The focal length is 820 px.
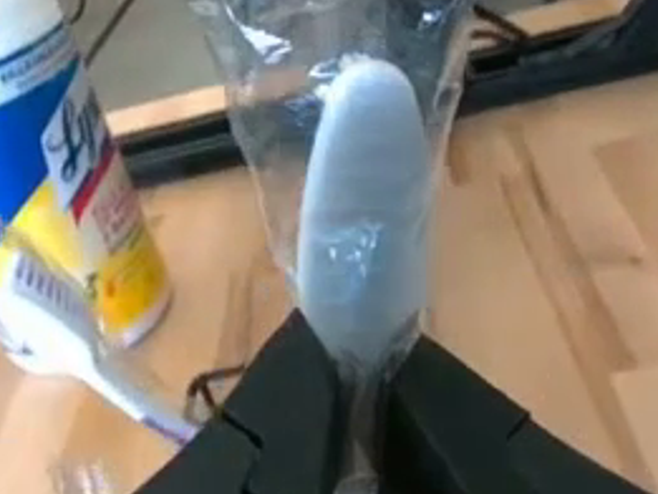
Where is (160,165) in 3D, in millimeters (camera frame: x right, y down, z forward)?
(-127, -62, 604)

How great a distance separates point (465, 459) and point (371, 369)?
0.072ft

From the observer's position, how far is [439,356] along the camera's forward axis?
9.2cm

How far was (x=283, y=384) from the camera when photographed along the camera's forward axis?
0.272 feet

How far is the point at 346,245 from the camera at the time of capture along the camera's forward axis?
93 millimetres

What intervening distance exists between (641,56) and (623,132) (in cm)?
8.0

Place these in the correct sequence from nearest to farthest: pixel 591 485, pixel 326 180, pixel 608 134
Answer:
pixel 591 485 < pixel 326 180 < pixel 608 134

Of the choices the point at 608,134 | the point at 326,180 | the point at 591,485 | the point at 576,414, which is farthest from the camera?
the point at 608,134

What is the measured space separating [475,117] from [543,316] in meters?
0.22

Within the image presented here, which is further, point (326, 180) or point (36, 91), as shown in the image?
point (36, 91)

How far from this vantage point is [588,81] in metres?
0.58

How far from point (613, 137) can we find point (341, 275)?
18.45 inches

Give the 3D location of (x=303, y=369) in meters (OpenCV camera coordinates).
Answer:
(-0.003, 0.013, 0.087)

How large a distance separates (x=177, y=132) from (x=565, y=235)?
0.31 meters

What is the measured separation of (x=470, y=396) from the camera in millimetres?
82

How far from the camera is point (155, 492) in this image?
0.06 m

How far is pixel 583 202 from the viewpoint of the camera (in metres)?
0.47

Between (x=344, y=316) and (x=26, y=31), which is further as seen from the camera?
(x=26, y=31)

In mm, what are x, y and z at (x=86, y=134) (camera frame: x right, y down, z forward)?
(-119, -55, 392)

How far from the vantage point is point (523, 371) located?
1.224ft

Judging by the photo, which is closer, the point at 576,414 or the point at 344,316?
the point at 344,316

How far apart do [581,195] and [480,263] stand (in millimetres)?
81

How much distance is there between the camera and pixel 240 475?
65 millimetres
